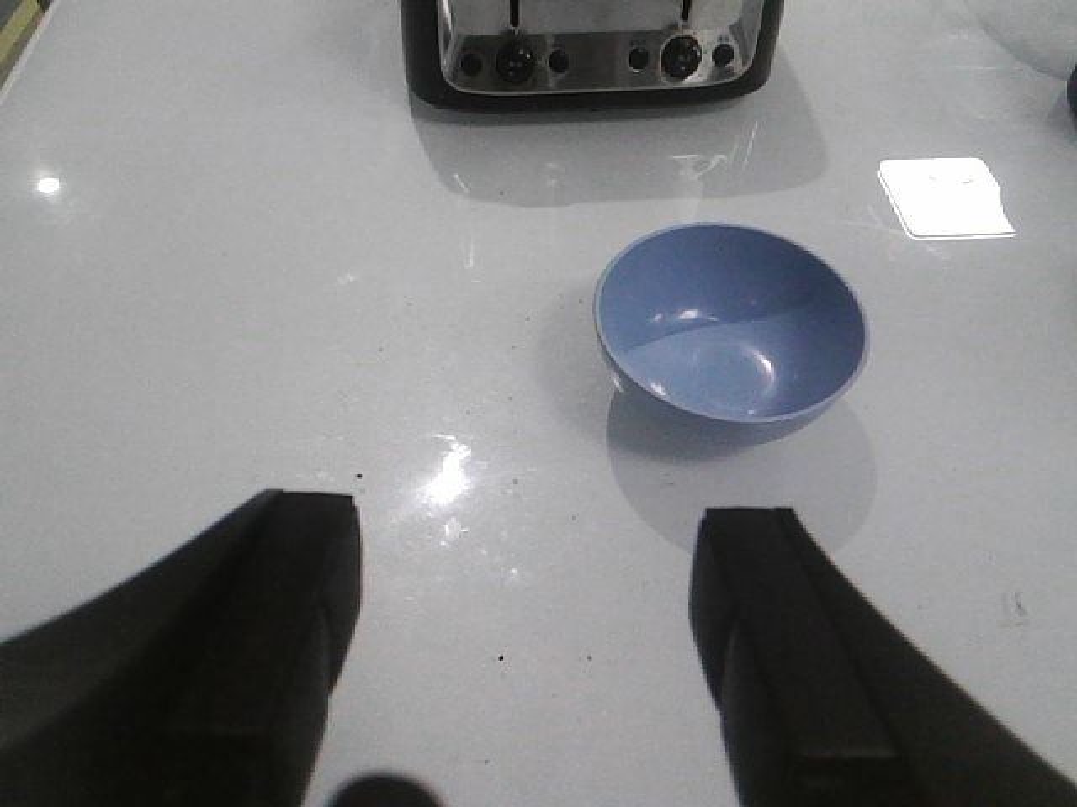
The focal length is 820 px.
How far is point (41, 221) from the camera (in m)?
0.53
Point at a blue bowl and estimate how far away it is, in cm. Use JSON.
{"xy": [727, 327], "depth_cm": 46.8}
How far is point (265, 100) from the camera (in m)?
0.62
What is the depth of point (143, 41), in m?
0.67
